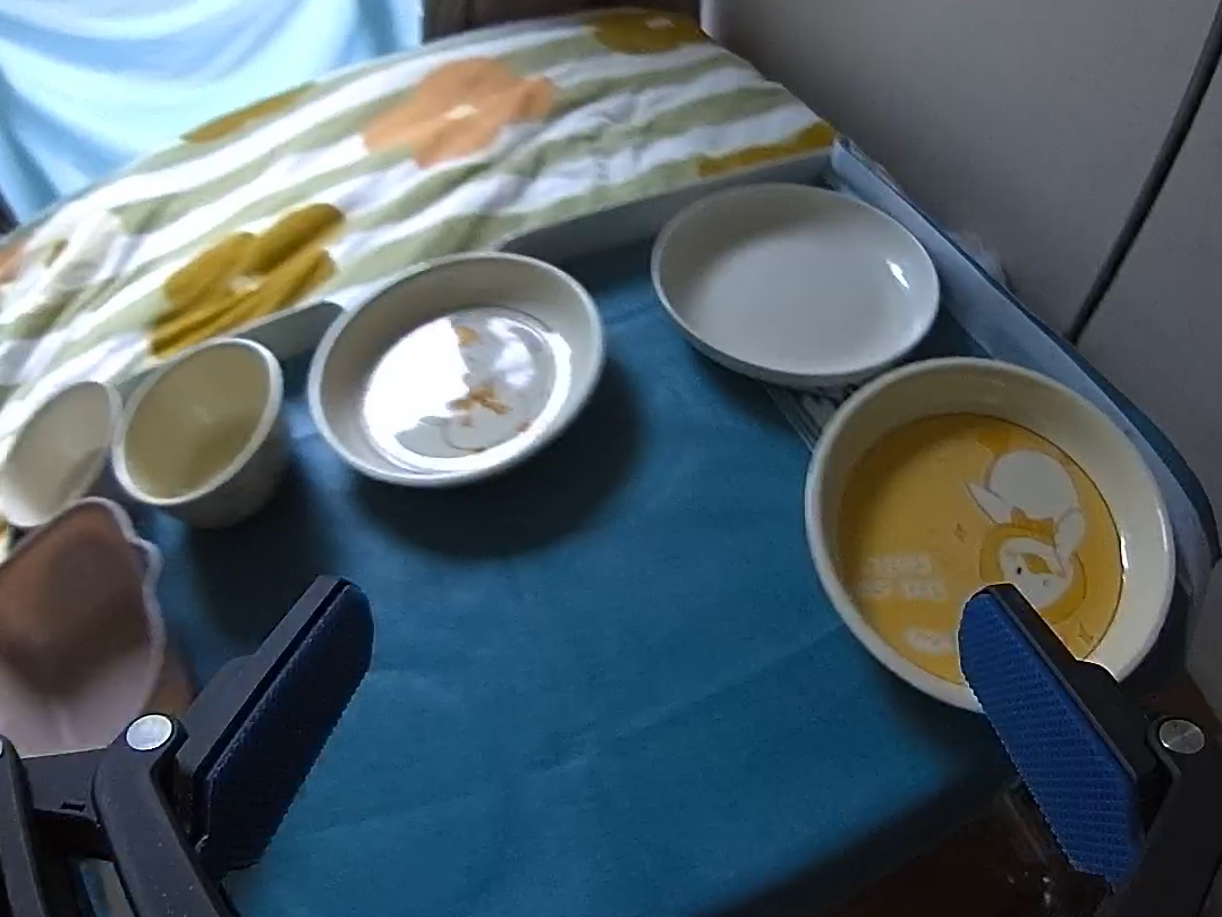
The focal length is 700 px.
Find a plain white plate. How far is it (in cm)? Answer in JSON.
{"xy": [794, 283], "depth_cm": 46.1}
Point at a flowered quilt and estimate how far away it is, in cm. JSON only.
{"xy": [272, 203], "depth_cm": 84.2}
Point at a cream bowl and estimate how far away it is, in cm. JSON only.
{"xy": [202, 436], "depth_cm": 35.6}
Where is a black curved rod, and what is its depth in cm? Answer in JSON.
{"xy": [1201, 75], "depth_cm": 37.8}
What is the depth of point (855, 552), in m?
0.324
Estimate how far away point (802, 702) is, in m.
0.286
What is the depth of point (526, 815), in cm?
25.2
